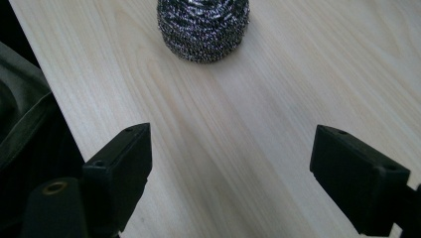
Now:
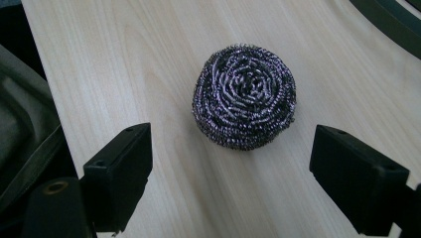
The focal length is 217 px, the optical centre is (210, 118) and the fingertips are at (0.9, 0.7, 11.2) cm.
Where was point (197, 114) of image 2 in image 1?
[161, 23]
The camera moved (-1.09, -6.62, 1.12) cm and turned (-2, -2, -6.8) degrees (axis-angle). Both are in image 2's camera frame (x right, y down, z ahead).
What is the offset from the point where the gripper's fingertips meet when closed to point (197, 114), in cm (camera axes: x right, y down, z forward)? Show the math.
Match in image 1: (161, 23)
Lens distortion: small
With the camera's turn undone = (161, 23) rotated by (2, 2, 6.8) degrees = (180, 10)
Parallax in y = 10 − 114 = -104 px
Pixels from centre = 10 − 118 = -108 px
Depth = (focal length × move down − pixels from centre × move ahead) ÷ parallax = (217 × (-6.62) − (-108) × 1.12) ÷ (-104) = (-1436.54 − (-120.96)) ÷ (-104) = -1315.58 ÷ (-104) = 12.6 cm
Right of the camera = (x − centre x) × depth ÷ focal length = (197 − 210) × 12.6 ÷ 217 = -0.8 cm
Down from the camera = (y − centre y) × depth ÷ focal length = (114 − 118) × 12.6 ÷ 217 = -0.2 cm
From the fingertips = (right, down, depth) − fingertips = (-0.8, -0.2, 12.6) − (0.9, 0.7, 11.2) = (-1.7, -0.9, 1.4) cm
Is that point where the fingertips would close? no
